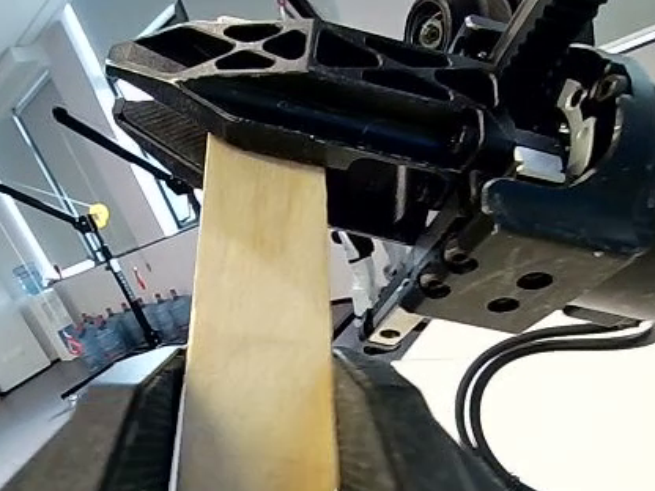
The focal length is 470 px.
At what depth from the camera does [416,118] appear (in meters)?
0.117

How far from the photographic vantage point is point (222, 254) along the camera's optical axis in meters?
0.102

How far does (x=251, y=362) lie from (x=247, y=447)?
0.053ft

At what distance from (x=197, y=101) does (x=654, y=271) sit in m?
0.119

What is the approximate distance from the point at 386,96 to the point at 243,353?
65mm

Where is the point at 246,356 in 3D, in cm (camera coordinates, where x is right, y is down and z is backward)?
(-1.6, 2.1, -9.0)

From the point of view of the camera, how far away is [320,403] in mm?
87

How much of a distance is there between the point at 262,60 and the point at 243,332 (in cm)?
6.2

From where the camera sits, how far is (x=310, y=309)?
0.321 feet

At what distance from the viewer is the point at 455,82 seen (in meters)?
0.125

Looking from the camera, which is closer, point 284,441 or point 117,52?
point 284,441

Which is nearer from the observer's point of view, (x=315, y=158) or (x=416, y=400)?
(x=416, y=400)

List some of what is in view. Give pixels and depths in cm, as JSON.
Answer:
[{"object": "wooden bar", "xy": [251, 302], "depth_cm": 9.6}]

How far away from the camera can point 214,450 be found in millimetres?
79

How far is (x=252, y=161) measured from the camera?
0.359ft

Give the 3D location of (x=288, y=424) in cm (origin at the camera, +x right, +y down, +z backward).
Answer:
(-0.7, 3.3, -8.4)

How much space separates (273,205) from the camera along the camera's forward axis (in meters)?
0.109

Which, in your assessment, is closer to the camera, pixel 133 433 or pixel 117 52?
pixel 133 433
